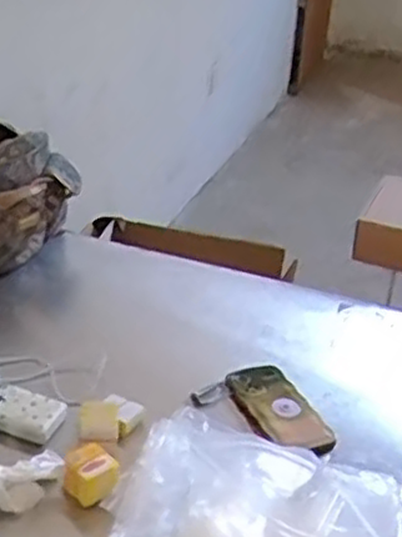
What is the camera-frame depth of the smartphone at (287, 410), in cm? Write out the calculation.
Opposite edges: (242, 368), (319, 456)
True span parallel to the image plane: about 14.9 cm
Span in pixels = sqrt((319 - 242)^2 + (456 - 368)^2) = 117 px
Focal length: about 790 px
Depth = focal length * true span / span in pixels = 790 * 14.9 / 117 = 100.6 cm
